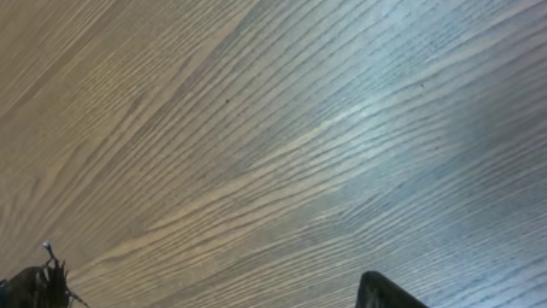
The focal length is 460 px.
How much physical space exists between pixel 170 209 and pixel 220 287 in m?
0.092

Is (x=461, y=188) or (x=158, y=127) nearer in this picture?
(x=461, y=188)

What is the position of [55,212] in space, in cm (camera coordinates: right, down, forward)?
(-26.0, 7.0, 52.7)

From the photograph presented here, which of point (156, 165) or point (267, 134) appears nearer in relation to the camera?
point (267, 134)

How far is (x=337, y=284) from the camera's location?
42.5 cm

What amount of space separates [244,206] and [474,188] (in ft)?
0.633

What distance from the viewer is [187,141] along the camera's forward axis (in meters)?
0.450

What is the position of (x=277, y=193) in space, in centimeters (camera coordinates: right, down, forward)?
(0.2, 3.6, 42.9)

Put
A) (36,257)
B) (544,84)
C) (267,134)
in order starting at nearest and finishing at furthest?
1. (544,84)
2. (267,134)
3. (36,257)

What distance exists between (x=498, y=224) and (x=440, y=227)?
40 millimetres

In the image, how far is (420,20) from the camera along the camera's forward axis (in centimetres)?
36.3

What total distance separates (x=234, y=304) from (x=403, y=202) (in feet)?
0.638

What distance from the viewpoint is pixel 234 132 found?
1.414 feet

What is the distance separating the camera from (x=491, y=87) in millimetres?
357

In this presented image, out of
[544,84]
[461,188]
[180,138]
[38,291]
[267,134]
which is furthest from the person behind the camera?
[180,138]

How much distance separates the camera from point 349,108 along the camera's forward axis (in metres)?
0.393

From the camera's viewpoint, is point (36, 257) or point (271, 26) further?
point (36, 257)

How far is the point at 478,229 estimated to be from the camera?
0.379m

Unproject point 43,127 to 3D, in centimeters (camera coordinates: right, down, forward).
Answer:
(-27.1, -3.1, 51.1)

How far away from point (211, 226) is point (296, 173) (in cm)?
10.5

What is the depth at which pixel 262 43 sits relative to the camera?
0.406 metres

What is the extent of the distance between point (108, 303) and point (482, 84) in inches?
17.40

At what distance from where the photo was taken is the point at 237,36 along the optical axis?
1.354 feet
